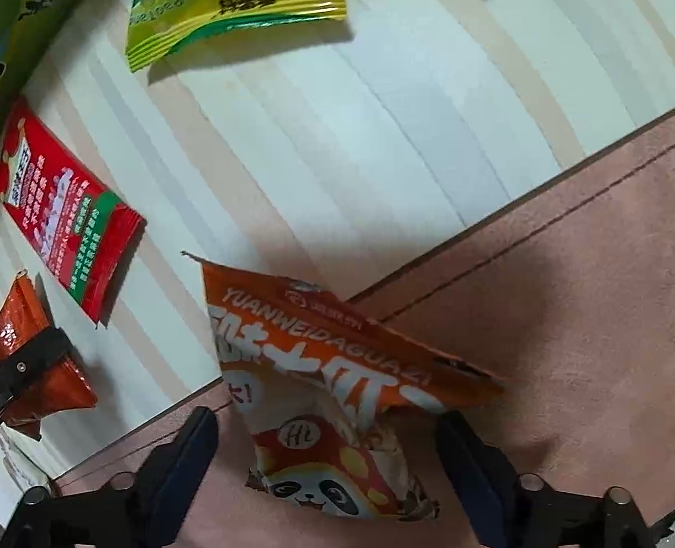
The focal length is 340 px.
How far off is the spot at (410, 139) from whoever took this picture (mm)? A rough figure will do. About 90 mm
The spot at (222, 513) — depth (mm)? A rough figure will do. About 149 mm
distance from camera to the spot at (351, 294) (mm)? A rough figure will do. About 105 mm
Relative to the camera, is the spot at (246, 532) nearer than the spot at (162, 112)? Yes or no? No
